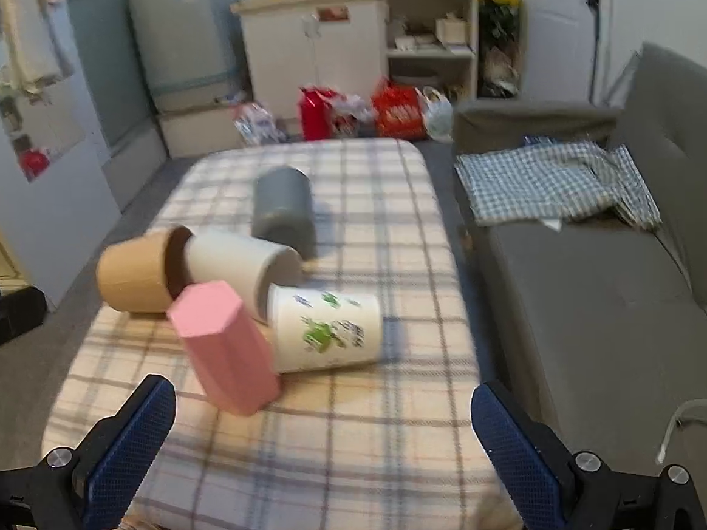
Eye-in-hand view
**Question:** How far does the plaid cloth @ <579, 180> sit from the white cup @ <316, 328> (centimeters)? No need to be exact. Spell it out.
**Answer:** Eighty-two centimetres

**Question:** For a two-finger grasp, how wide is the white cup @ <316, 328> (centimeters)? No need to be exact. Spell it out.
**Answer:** Six centimetres

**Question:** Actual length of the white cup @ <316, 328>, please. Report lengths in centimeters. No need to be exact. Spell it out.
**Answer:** Eight centimetres

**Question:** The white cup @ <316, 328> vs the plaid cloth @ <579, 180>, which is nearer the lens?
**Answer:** The white cup

